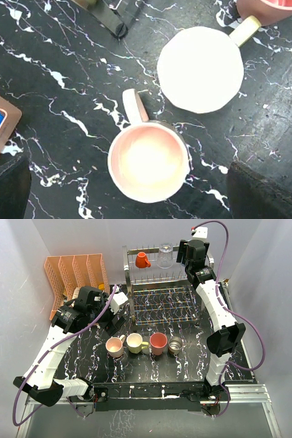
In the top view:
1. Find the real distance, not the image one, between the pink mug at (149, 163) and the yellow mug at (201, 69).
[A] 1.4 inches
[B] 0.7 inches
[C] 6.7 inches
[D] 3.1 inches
[C] 6.7 inches
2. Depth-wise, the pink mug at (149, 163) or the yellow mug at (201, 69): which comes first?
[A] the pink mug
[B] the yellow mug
[B] the yellow mug
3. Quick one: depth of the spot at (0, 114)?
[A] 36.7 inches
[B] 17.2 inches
[B] 17.2 inches
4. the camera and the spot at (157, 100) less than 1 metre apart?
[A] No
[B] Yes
[B] Yes
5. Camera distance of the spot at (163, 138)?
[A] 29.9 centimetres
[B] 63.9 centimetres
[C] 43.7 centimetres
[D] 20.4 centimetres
[C] 43.7 centimetres
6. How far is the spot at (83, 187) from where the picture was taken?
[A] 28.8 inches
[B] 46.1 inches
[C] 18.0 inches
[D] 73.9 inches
[C] 18.0 inches
